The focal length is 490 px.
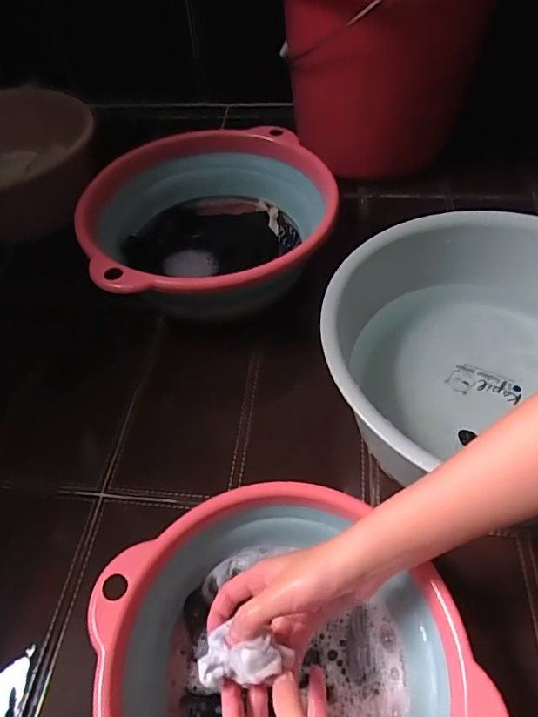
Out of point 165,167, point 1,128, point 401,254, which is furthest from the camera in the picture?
point 1,128

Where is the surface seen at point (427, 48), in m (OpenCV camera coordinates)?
(0.262, -0.515, 0.808)

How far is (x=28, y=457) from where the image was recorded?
2.570 feet

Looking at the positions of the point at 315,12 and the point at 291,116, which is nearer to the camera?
the point at 315,12

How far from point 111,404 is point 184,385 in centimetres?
12.5

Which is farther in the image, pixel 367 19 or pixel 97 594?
pixel 367 19

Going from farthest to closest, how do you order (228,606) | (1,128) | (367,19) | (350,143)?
(350,143) → (1,128) → (367,19) → (228,606)

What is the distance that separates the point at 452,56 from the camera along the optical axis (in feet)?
2.820

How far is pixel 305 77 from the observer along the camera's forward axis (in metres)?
0.844

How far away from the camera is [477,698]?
1.109ft

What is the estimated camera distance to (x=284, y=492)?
44.2cm

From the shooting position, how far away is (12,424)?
76.5 cm

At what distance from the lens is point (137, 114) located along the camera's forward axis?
3.777 feet

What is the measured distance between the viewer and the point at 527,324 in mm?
613

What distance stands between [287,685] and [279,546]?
0.169 m

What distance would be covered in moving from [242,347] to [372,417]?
0.327 meters

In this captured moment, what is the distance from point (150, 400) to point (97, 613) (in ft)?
1.258

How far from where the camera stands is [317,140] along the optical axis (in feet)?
3.571

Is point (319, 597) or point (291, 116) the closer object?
point (319, 597)

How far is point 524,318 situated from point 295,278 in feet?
0.978

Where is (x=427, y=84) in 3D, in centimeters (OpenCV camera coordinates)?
(30.3, -52.3, 92.9)

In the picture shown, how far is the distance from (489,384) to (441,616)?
30.9 centimetres

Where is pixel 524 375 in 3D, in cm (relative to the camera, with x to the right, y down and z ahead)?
(31.3, 2.1, 59.7)
